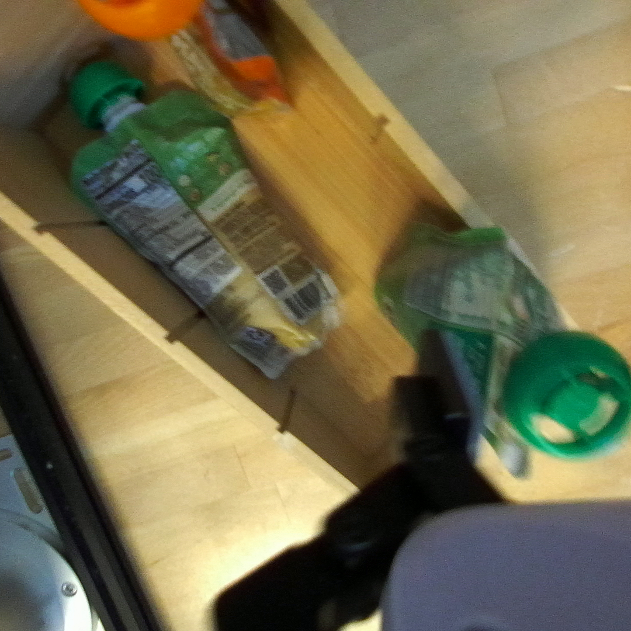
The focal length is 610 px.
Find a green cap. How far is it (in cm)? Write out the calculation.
Position in the image: (104, 82)
Edge pixels: (74, 111), (125, 70)
Size in the image = √((125 - 74)² + (111 - 70)²) = 65 px
Actual size ≈ 2.9 cm
Depth = focal length · actual size / size in the image = 610 · 2.9 / 65 = 27.2 cm
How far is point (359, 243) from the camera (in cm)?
30.5
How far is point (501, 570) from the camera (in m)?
0.07
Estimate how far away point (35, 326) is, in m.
0.33
